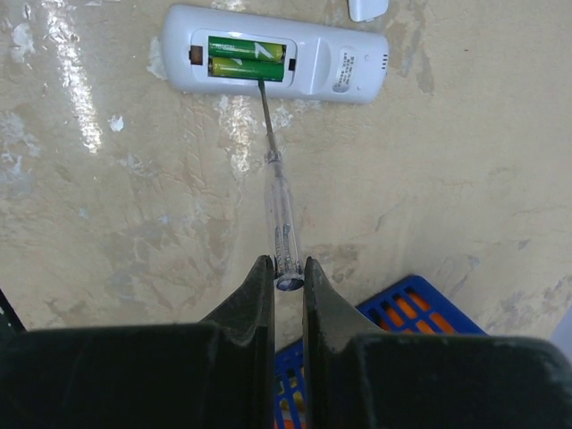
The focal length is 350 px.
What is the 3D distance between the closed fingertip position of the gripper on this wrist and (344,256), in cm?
20.2

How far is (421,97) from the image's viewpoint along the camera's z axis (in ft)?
0.898

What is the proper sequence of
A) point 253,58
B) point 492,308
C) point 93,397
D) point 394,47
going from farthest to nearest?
point 492,308 → point 394,47 → point 253,58 → point 93,397

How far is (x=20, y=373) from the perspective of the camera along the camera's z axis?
3.2cm

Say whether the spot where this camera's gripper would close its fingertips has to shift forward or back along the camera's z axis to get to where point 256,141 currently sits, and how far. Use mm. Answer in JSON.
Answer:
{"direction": "forward", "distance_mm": 104}

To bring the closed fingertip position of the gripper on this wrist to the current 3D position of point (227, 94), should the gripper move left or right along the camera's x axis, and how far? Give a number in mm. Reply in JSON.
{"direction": "left", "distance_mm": 39}

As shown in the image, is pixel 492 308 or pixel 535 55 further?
pixel 492 308

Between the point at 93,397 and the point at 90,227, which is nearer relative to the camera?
the point at 93,397

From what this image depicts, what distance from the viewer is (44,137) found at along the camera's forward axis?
0.212m

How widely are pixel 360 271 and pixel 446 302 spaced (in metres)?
0.088

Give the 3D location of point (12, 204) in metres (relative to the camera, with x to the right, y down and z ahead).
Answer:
(-0.183, -0.010, 0.227)

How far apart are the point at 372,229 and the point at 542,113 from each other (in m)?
0.188

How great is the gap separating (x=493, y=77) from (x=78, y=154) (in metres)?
0.315

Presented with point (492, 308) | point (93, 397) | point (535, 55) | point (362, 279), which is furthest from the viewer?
point (492, 308)

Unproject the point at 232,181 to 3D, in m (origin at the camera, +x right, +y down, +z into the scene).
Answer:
(-0.045, -0.029, 0.266)

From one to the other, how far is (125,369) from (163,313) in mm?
310

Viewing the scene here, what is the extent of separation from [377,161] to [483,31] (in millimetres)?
121

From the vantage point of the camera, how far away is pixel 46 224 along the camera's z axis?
0.791ft

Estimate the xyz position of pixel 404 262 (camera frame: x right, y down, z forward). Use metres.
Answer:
(0.119, 0.045, 0.376)

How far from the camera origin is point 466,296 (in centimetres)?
45.1

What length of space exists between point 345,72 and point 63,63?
0.164 meters

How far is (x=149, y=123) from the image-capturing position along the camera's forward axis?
0.739 feet

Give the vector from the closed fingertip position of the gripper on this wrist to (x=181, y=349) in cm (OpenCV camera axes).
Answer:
(-0.9, -0.6, -11.6)

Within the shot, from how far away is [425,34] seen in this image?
0.246m

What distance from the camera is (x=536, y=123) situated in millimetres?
325

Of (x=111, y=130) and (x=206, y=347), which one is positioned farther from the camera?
(x=111, y=130)

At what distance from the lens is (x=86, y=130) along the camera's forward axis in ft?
0.711
